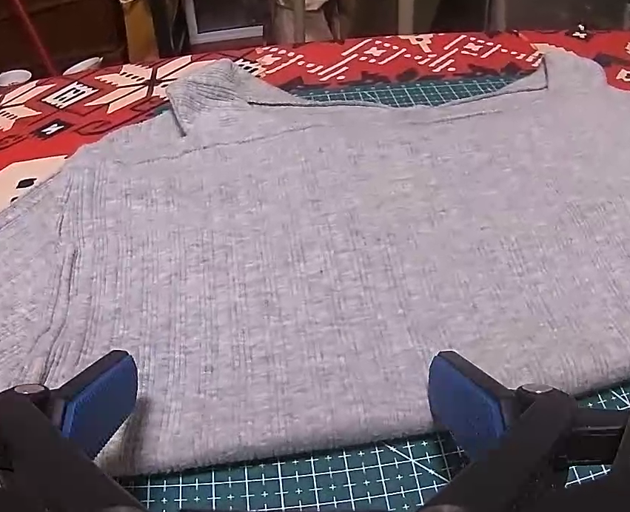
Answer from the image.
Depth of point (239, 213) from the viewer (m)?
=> Point (239, 213) sits about 0.235 m away.
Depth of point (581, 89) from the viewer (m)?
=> Point (581, 89) sits about 0.298 m away.
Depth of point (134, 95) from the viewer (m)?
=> Point (134, 95) sits about 0.359 m away.
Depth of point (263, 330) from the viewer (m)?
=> Point (263, 330) sits about 0.190 m away.
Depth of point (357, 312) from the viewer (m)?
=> Point (357, 312) sits about 0.194 m away.
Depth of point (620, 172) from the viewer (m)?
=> Point (620, 172) sits about 0.241 m away.
